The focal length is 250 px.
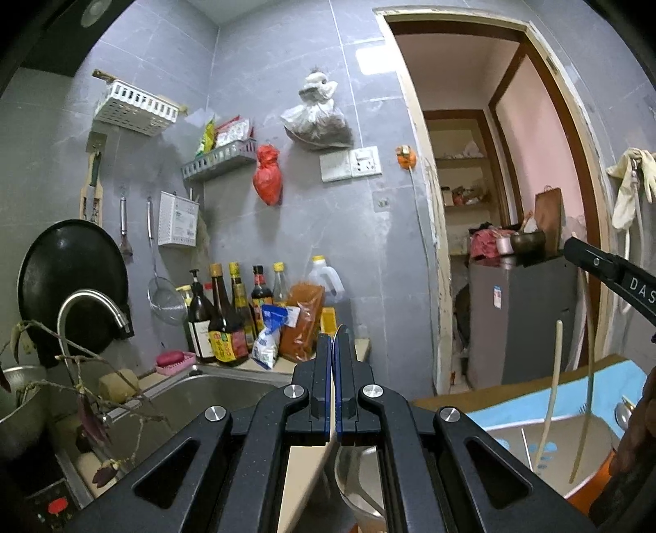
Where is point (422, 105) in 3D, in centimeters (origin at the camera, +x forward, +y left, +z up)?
(165.0, -77.6, 143.3)

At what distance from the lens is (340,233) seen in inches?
27.84

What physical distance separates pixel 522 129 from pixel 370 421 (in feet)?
6.241

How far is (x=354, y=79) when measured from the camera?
633mm

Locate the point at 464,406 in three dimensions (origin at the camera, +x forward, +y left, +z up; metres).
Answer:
(0.300, -0.202, -0.193)

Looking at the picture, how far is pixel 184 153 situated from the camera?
0.711 meters

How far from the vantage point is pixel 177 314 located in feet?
2.074

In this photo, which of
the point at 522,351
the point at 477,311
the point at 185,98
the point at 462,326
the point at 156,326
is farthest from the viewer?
the point at 462,326

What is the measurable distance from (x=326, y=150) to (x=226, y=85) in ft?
1.969

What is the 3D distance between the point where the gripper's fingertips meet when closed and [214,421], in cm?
7.7

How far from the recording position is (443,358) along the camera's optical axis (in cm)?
68.1

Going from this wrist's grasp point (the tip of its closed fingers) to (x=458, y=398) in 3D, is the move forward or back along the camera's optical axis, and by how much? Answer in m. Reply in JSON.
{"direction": "forward", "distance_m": 0.195}

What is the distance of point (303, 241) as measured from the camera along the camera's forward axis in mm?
738

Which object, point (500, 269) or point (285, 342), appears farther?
point (500, 269)

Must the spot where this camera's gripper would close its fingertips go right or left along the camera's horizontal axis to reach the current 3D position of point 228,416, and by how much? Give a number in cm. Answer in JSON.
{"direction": "left", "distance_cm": 3.1}

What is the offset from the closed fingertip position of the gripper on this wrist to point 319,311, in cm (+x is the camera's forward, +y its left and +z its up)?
(50.0, 2.6, -5.3)

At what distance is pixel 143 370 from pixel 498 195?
7.546 feet

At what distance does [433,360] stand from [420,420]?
2.302 feet

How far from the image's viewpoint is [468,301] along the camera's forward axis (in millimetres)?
1458

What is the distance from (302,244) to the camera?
29.16 inches

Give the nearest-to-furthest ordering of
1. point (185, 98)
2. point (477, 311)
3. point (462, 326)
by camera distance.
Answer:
point (185, 98), point (477, 311), point (462, 326)

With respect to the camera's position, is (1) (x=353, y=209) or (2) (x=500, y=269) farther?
(2) (x=500, y=269)

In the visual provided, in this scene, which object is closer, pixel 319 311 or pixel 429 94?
pixel 319 311

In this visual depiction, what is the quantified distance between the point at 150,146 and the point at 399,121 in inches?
30.27

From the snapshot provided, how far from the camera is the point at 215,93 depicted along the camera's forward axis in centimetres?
77.1

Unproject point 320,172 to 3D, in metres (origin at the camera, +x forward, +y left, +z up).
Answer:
(0.700, 0.026, 0.308)

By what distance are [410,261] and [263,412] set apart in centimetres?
65.3
